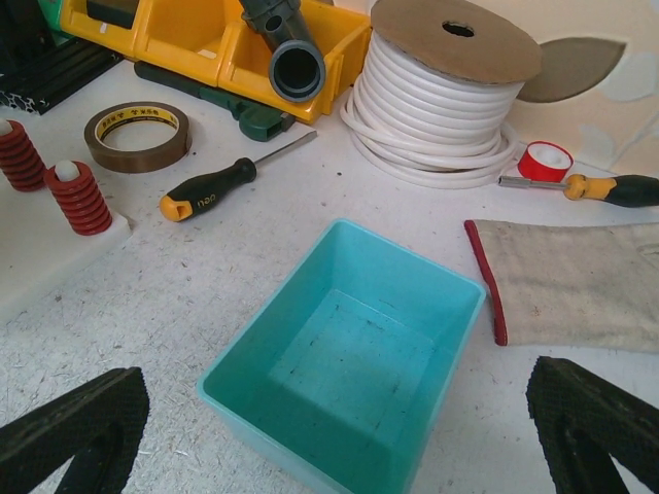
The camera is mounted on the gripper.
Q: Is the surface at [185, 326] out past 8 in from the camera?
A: yes
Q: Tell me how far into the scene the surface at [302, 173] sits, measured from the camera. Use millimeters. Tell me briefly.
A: Measured from the camera, the surface at [302, 173] is 409 mm away.
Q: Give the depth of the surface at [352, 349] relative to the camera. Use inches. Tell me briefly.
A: In camera coordinates, the surface at [352, 349] has a depth of 11.3 in.
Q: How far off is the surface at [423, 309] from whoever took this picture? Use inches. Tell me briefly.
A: From the viewpoint of this photo, the surface at [423, 309] is 11.2 in away.
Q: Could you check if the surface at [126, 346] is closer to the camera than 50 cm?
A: yes
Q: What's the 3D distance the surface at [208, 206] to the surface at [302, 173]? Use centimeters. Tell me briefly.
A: The distance of the surface at [208, 206] from the surface at [302, 173] is about 10.4 cm.
